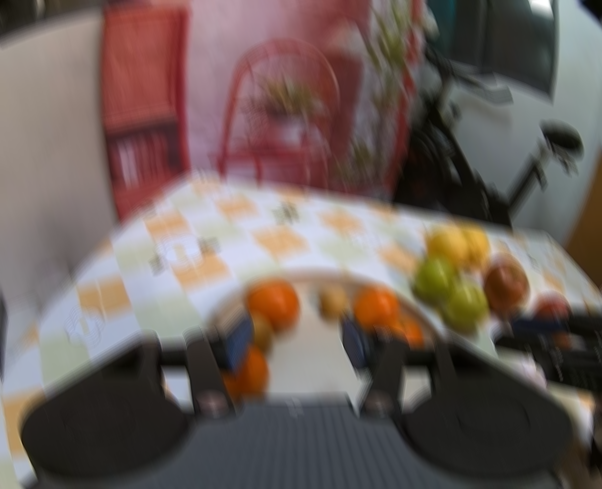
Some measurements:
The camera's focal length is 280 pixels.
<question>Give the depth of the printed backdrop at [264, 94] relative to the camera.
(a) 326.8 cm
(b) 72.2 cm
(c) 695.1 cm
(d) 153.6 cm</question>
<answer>b</answer>
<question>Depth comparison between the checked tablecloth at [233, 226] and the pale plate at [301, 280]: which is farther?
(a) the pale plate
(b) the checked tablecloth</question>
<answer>b</answer>
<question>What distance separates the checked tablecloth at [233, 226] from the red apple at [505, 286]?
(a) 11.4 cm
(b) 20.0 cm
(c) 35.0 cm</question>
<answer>c</answer>
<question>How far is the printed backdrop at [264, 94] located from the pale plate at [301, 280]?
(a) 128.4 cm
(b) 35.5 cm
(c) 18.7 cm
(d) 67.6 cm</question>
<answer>d</answer>
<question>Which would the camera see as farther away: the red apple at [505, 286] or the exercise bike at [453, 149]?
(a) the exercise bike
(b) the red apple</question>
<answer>a</answer>
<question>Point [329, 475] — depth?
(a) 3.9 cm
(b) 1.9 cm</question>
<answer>a</answer>
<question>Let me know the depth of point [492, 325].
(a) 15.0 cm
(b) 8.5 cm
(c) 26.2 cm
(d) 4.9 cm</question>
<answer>c</answer>
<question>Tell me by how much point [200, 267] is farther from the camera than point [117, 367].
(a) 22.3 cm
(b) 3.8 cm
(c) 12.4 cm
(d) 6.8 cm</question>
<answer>a</answer>
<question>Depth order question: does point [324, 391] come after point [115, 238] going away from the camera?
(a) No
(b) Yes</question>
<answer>a</answer>
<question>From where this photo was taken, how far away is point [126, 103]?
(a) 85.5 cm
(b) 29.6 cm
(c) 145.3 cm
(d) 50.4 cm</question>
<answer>d</answer>
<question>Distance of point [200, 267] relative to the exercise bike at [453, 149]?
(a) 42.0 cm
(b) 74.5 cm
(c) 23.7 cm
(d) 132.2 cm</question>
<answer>d</answer>
